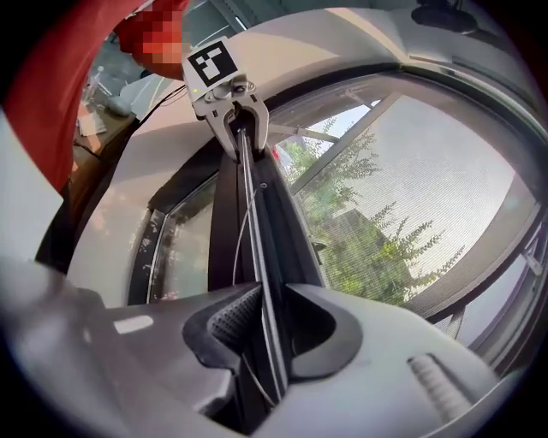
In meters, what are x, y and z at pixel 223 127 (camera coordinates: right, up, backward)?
(-0.082, 0.149, -0.179)

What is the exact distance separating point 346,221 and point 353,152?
0.292 meters

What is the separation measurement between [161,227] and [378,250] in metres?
0.964

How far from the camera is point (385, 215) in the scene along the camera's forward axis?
334 mm

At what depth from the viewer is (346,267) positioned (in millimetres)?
397

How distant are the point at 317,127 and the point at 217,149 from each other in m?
0.402

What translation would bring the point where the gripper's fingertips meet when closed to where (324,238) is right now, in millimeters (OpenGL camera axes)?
(206, -23, -380)

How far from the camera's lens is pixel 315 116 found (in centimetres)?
40.7

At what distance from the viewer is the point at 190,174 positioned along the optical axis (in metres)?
0.491

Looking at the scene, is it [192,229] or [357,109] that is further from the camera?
[192,229]

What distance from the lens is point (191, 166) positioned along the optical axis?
46.1cm

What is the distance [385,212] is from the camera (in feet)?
1.101

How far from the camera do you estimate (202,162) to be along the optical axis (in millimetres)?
462

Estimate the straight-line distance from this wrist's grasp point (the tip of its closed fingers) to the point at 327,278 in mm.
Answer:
416

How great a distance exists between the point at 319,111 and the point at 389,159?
0.307 m

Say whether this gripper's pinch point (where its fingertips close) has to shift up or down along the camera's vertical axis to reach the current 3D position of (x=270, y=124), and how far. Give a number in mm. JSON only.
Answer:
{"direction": "up", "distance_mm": 374}

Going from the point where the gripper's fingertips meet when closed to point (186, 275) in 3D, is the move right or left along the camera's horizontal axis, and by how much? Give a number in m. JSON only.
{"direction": "left", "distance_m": 0.435}

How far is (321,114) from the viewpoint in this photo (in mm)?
400

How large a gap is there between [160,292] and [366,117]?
1.279m

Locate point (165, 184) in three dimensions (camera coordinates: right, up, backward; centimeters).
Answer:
(-48.9, 15.7, -48.0)

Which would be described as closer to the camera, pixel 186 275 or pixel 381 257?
pixel 381 257

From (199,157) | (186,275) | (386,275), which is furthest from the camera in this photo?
(186,275)

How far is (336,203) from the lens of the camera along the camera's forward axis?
0.481m

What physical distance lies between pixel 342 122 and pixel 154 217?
100.3 cm

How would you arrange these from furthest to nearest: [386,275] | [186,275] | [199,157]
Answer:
[186,275] > [199,157] > [386,275]

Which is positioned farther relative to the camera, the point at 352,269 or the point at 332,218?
the point at 332,218

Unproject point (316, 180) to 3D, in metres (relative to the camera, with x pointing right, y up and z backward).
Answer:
(0.202, 0.182, -0.577)
